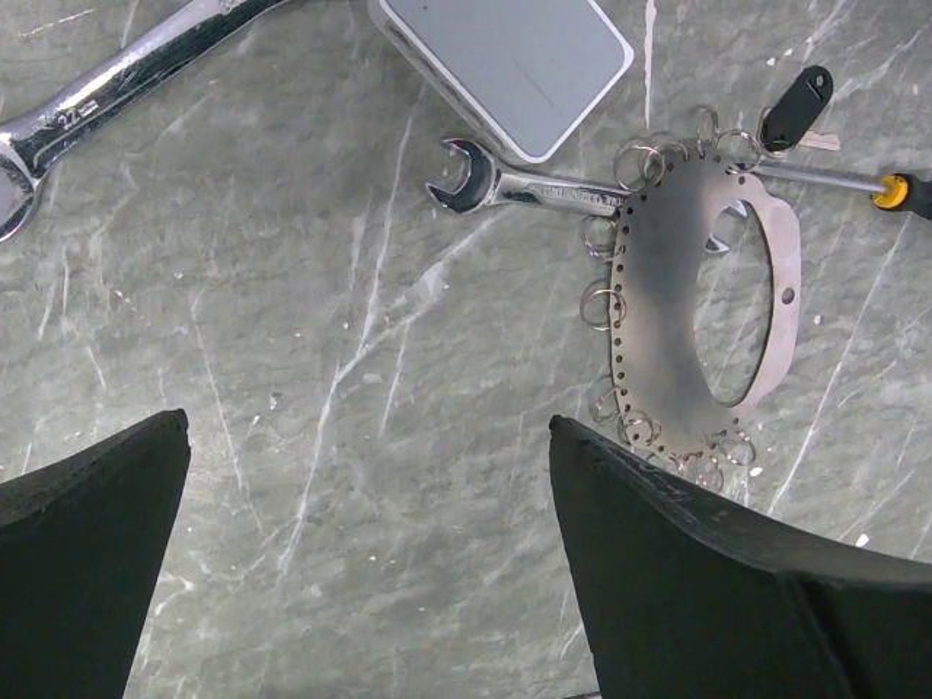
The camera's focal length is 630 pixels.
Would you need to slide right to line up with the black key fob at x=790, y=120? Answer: Yes.
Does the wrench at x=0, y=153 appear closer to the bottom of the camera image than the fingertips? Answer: No.
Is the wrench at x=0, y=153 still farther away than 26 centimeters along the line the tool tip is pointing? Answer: No.
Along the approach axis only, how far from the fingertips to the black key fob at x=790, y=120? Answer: About 218 millimeters.
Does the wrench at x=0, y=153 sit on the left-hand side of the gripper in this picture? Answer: Yes.
